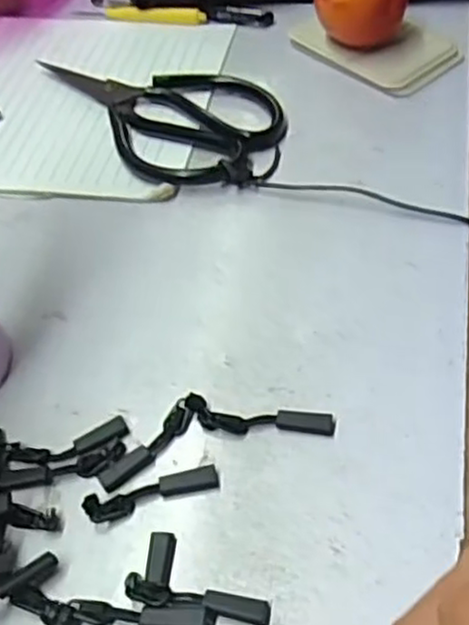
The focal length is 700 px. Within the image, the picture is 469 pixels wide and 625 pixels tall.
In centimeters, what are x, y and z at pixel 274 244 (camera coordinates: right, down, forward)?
(2.1, -3.6, 37.5)

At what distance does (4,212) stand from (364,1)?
24.7 centimetres

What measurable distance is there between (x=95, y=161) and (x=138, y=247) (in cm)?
7.5

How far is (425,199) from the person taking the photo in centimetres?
37.8

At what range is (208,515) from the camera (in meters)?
0.282

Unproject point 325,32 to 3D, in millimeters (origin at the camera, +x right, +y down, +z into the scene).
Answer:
(60, -183, 467)

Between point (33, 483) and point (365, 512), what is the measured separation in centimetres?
13.8

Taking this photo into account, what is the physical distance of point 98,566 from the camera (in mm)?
273

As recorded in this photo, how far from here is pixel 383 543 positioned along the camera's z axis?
265 mm

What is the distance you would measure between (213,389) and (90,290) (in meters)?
0.097

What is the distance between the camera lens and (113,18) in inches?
21.00

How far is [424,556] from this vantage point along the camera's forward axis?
0.854ft

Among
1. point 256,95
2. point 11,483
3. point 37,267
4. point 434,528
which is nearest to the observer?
point 434,528

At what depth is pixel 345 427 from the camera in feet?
0.982

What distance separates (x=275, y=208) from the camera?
39.1cm

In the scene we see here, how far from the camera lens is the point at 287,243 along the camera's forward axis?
1.231ft

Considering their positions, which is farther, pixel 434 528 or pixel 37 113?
pixel 37 113

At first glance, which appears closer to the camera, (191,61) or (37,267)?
(37,267)

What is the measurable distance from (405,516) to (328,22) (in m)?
0.320

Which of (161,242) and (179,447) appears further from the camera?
(161,242)

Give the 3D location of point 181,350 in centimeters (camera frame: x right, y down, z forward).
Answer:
(-2.5, 1.8, 33.6)

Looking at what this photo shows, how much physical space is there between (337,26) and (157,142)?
0.446ft

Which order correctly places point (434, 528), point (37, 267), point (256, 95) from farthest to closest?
point (256, 95), point (37, 267), point (434, 528)
